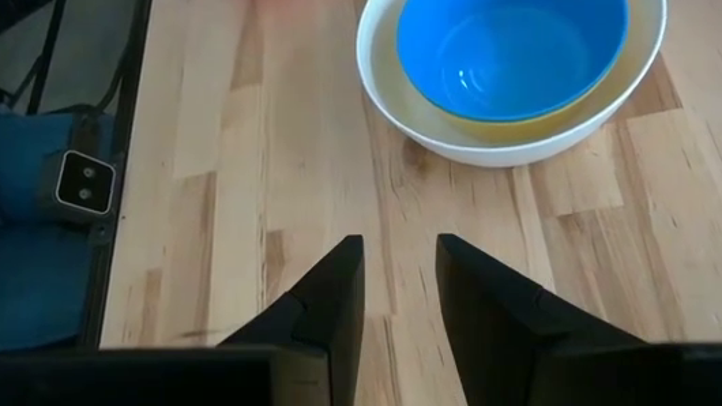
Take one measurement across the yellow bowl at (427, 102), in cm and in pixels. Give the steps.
Physical span ~ 15.4 cm
Opposite edges: (357, 48), (660, 48)
Apparent span = 660 - 357 = 303 px
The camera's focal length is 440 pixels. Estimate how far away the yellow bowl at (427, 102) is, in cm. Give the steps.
Depth = focal length * physical span / apparent span = 440 * 15.4 / 303 = 22.4 cm
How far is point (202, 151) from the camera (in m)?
0.356
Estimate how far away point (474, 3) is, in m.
0.279
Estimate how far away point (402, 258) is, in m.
0.270
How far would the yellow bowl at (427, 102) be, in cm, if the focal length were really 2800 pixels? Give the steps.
Depth = focal length * physical span / apparent span = 2800 * 15.4 / 303 = 142.3 cm
